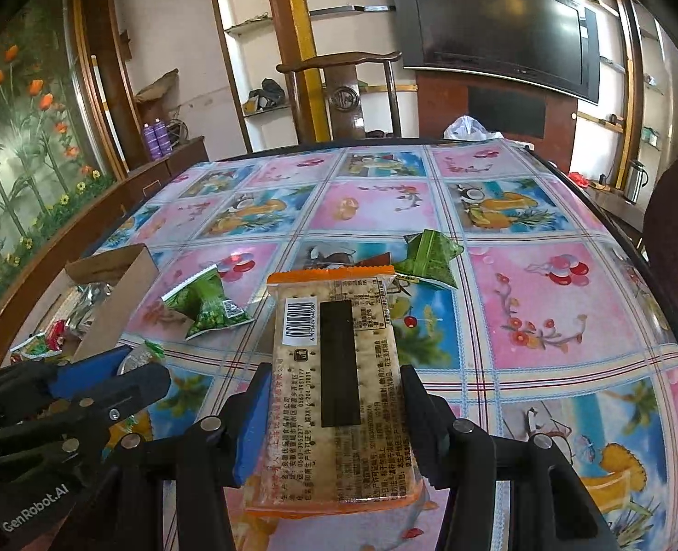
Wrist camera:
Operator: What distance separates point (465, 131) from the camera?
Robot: 119.9 cm
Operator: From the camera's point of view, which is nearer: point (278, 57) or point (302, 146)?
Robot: point (302, 146)
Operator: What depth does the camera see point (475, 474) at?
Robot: 5.1 cm
